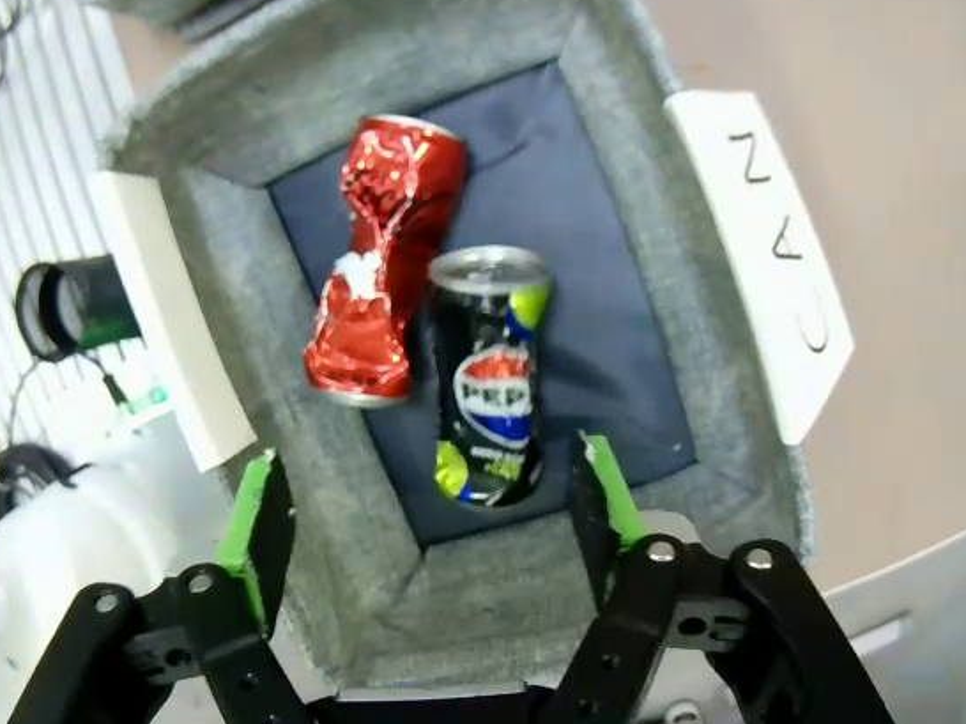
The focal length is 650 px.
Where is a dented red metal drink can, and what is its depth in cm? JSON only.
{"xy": [381, 252], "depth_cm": 27.4}
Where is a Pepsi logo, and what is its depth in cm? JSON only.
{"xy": [487, 379], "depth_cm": 28.2}
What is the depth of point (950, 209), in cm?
24.5
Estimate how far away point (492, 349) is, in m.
0.280
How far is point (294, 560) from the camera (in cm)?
28.3
